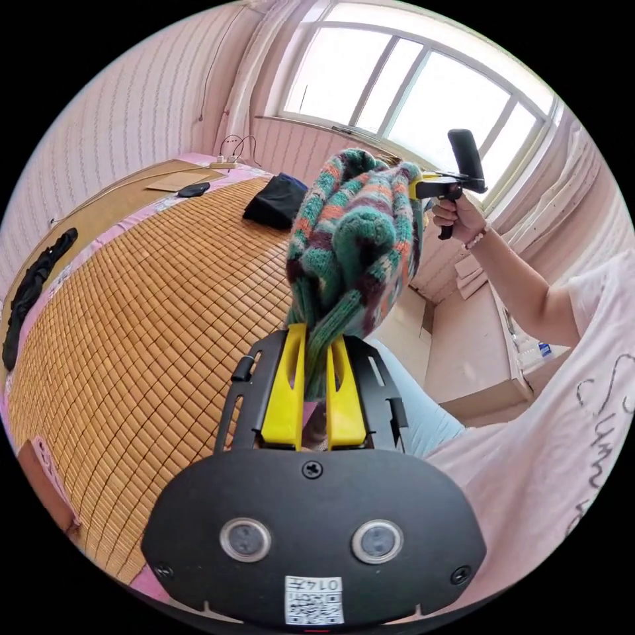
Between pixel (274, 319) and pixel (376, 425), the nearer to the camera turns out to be pixel (376, 425).
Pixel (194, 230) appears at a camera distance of 51.9 centimetres.
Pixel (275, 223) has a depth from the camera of 62.9 centimetres.
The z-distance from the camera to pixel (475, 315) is 107.6 centimetres.
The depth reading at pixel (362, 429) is 6.4 centimetres.
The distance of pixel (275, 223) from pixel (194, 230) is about 30.2 centimetres.
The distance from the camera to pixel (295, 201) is 64.0 centimetres.
